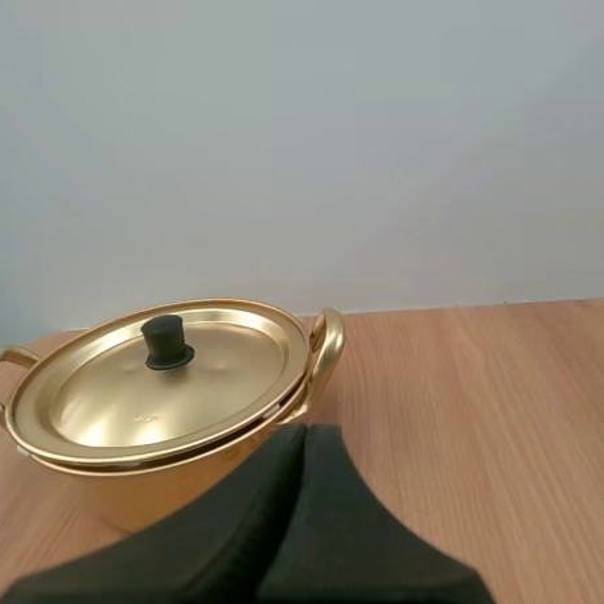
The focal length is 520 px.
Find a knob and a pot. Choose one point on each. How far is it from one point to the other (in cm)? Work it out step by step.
Knob: at (168, 342), depth ≈ 28.8 cm
Pot: at (91, 479), depth ≈ 23.6 cm
Offset in the image plane ≈ 6.3 cm
Depth offset = 28.8 − 23.6 = 5.2 cm
Total distance = √(offset in the image plane² + depth offset²) = √(6.3² + 5.2²) = 8.2 cm
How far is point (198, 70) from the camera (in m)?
0.402
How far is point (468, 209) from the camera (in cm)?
45.7
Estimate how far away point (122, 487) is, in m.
0.241
